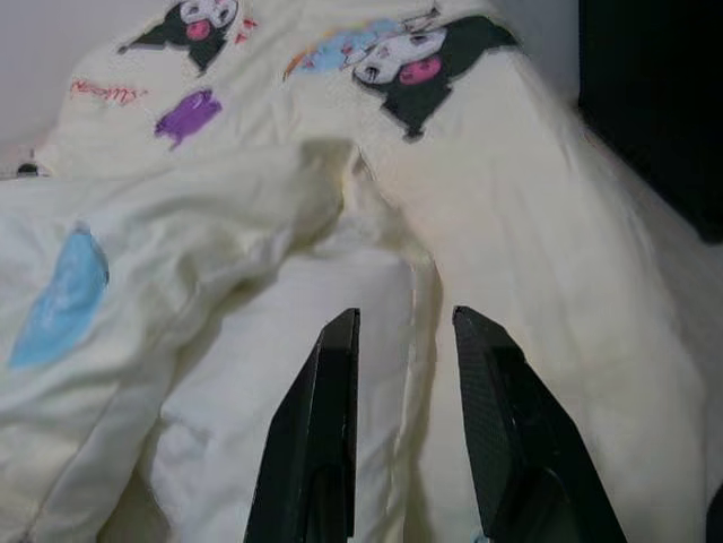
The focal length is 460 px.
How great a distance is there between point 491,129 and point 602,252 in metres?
0.13

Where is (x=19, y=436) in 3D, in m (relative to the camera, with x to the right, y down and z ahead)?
(-0.146, 0.072, 0.197)

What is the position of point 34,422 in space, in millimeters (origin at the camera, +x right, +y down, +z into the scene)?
(-140, 66, 197)

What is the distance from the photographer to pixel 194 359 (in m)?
0.20

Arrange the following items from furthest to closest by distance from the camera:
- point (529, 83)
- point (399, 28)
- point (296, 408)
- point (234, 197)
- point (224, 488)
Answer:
point (399, 28) → point (529, 83) → point (234, 197) → point (224, 488) → point (296, 408)

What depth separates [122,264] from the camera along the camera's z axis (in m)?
0.20

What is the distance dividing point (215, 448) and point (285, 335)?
48 mm

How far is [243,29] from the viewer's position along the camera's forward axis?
2.252 feet

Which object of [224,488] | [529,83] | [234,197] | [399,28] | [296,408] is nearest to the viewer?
[296,408]

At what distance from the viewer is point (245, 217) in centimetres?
20.4

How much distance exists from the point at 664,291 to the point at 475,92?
0.702ft

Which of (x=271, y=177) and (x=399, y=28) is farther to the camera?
(x=399, y=28)

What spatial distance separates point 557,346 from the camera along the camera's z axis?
0.20 m

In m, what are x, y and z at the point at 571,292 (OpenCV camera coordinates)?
(0.098, 0.011, 0.213)

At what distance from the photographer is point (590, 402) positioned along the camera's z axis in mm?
191

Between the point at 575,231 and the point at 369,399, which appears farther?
the point at 575,231

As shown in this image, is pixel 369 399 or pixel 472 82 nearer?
pixel 369 399

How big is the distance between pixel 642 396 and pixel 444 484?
92 millimetres

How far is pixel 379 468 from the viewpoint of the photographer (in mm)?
166

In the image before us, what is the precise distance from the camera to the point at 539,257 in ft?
0.75

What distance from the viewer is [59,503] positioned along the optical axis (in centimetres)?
19.8

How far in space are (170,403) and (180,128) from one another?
1.344 feet

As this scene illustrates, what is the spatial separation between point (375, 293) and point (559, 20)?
0.98m
